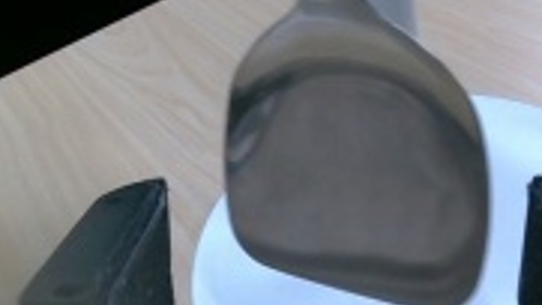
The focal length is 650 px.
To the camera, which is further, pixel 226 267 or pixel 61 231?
pixel 61 231

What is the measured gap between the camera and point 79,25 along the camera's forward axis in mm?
1204

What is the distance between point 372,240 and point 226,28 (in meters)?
0.352

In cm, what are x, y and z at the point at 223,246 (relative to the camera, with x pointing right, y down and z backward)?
(-2.3, 4.6, -31.3)

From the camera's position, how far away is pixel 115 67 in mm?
503

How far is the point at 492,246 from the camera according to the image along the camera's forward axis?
27.5cm

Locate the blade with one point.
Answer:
(357, 171)

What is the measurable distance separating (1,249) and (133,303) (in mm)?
319

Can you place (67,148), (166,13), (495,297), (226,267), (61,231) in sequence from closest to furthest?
(495,297) < (226,267) < (61,231) < (67,148) < (166,13)

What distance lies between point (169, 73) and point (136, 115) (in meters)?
0.048

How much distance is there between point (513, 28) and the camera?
415mm

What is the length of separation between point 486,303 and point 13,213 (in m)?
0.278

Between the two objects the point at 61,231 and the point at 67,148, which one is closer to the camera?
the point at 61,231

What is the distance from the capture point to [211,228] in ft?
1.062

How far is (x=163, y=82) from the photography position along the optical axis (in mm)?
468

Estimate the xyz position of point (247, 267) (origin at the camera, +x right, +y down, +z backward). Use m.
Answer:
(-0.011, 0.053, -0.299)

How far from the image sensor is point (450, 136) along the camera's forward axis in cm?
16.1

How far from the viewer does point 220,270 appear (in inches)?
11.88
